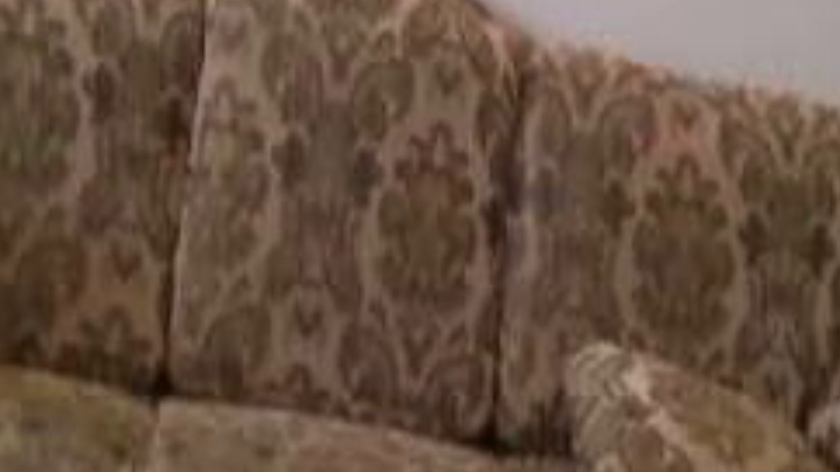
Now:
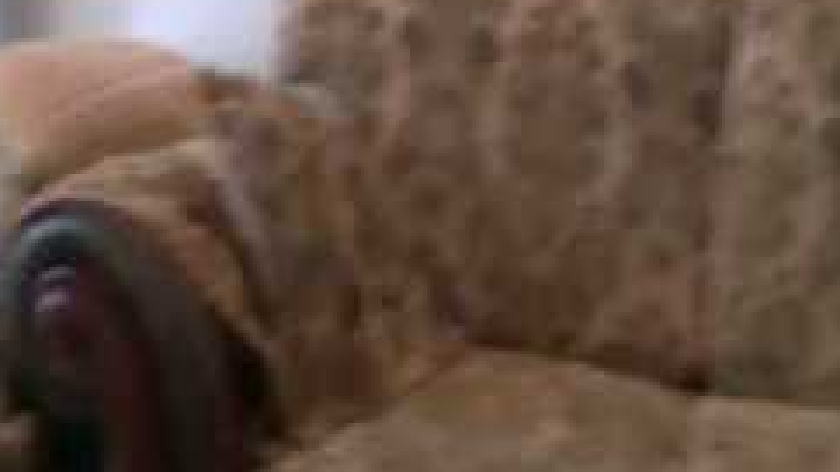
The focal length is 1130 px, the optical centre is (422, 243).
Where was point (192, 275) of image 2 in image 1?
out of view
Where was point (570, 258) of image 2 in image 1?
[32, 264]
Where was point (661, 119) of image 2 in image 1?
[128, 128]
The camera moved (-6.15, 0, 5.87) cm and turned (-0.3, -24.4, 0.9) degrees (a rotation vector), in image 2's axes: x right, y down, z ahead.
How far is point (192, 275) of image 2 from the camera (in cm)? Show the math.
Same point in image 1: out of view, so can't triangulate
Estimated depth ≈ 140.1 cm
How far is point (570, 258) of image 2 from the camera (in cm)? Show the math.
Same point in image 1: (32, 264)
Lens distortion: small
With the camera's turn undone = (32, 264) rotated by (0.3, 24.4, -0.9) degrees = (528, 259)
Disparity in x = 528 - 570 = -42 px
Pixels from centre = 528 - 422 = 106 px
Depth = (focal length · move right - pixels from centre · move ahead) / disparity = (1130 · (-6.15) - 106 · 5.87) / (-42) = (-6949.5 - 622.22) / (-42) = -7571.72 / (-42) = 180.3 cm
